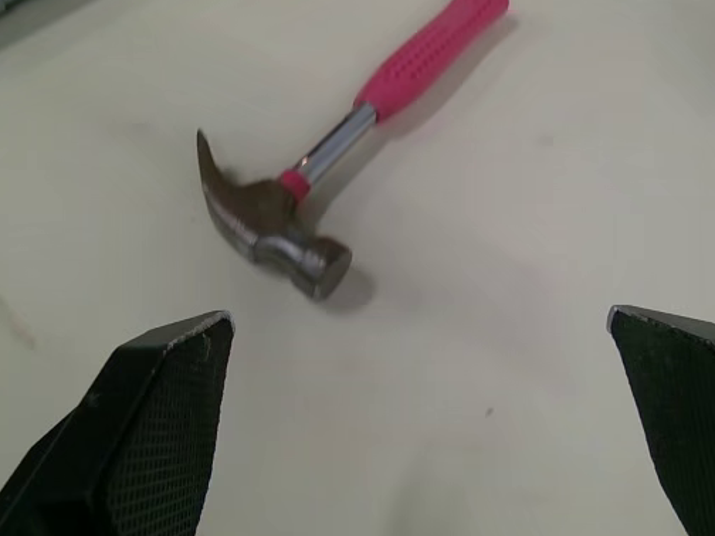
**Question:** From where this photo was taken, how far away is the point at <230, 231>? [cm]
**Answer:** The point at <230, 231> sits about 18.4 centimeters away.

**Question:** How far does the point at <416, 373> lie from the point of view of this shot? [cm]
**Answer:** 16.5 centimeters from the camera.

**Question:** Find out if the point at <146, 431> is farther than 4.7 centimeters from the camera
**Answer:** Yes.

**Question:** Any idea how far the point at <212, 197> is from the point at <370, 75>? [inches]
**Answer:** roughly 3.5 inches

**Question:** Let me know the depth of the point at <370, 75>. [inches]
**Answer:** About 9.1 inches from the camera.

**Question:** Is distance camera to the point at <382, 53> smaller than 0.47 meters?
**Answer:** Yes.

